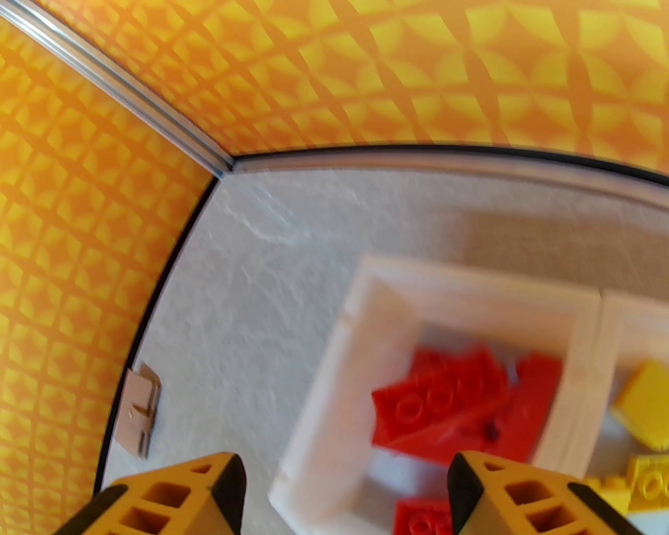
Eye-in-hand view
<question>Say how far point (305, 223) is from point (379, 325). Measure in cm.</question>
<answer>18.5</answer>
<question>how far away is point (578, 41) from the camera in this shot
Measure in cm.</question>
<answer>12.7</answer>
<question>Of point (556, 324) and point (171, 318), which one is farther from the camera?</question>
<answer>point (171, 318)</answer>
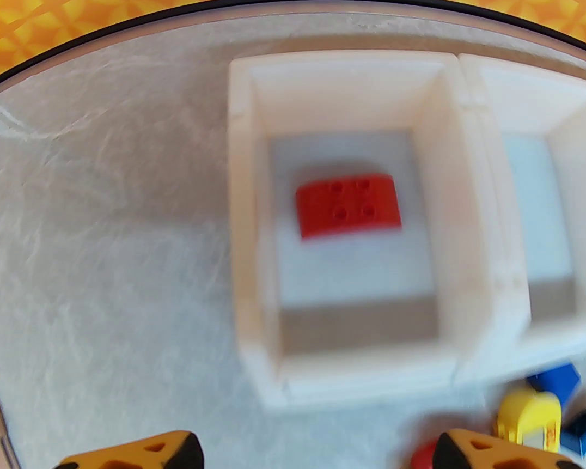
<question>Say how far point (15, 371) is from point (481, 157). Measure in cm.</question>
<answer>37.2</answer>
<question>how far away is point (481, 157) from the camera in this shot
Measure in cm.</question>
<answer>15.4</answer>
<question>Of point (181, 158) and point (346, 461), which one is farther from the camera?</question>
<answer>point (181, 158)</answer>
